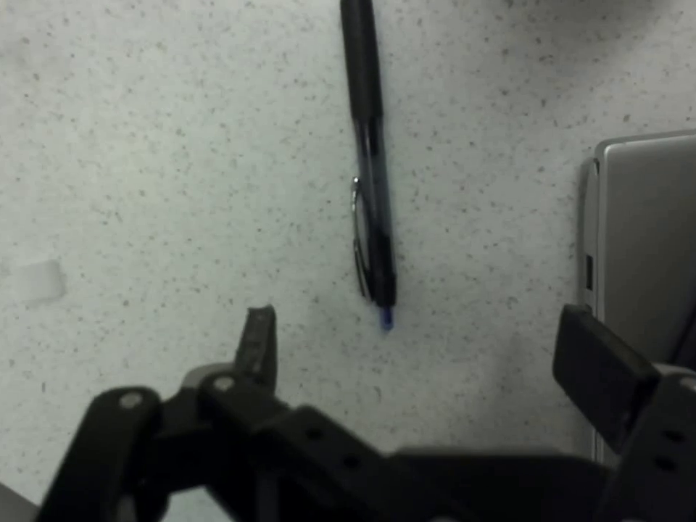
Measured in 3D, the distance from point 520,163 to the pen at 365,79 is 0.067 meters.
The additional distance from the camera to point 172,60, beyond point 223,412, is 0.090 meters.
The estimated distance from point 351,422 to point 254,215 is 0.098 meters.
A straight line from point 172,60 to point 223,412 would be 0.145 meters long.
